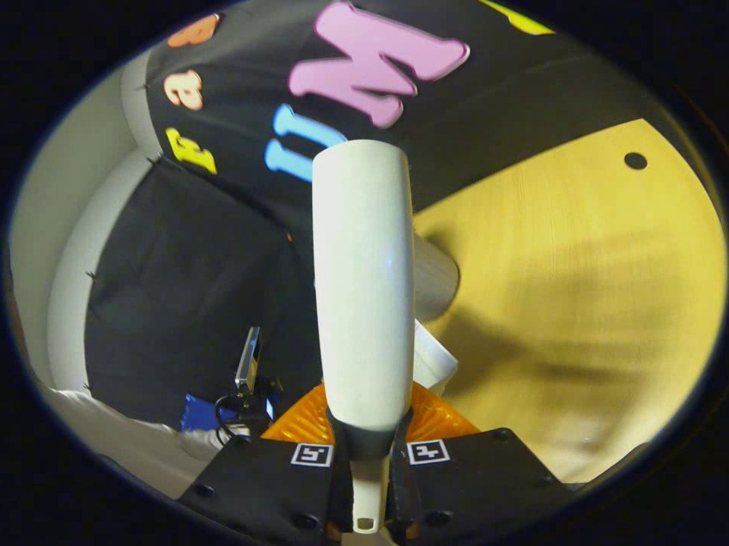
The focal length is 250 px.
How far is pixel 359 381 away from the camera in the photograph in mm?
80

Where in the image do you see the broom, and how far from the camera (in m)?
[361,281], 0.080 m

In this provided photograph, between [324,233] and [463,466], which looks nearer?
[463,466]

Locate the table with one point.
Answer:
(582, 304)

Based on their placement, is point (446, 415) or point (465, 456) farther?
point (446, 415)

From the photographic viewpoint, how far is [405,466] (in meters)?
0.05

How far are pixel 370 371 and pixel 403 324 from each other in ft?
0.07

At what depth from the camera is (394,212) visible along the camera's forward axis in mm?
82

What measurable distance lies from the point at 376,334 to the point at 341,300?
0.02m

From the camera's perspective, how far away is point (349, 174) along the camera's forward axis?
80mm

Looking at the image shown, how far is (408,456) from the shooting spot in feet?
0.18

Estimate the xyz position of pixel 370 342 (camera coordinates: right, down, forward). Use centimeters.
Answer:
(0.2, 2.6, 8.1)

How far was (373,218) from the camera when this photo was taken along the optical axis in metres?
0.08

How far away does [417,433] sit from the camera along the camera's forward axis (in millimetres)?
73

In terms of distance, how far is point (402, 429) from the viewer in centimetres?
7.6

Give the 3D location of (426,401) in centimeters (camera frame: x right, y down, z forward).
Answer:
(2.9, 6.5, 9.7)

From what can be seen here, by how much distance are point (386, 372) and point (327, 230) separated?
0.06 meters

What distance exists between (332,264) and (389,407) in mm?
64

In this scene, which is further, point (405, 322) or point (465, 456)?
point (405, 322)
